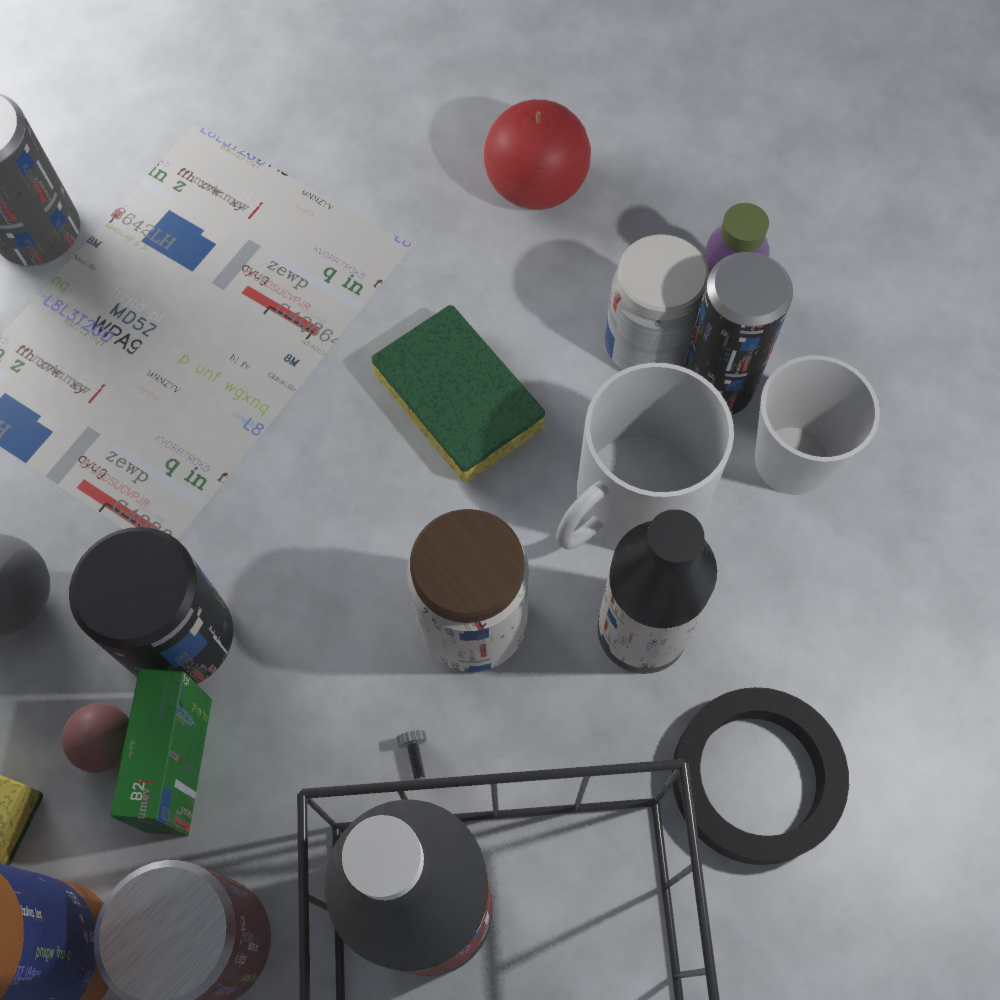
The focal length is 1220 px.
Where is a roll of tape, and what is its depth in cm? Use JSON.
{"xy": [819, 753], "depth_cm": 75.3}
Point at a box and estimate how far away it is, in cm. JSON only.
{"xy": [162, 753], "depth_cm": 70.5}
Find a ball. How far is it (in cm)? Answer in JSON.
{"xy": [95, 737], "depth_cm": 74.1}
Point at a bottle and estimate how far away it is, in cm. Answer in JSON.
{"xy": [656, 592], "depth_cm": 66.9}
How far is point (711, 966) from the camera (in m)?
0.597
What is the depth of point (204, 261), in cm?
91.8
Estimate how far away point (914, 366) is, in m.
0.879
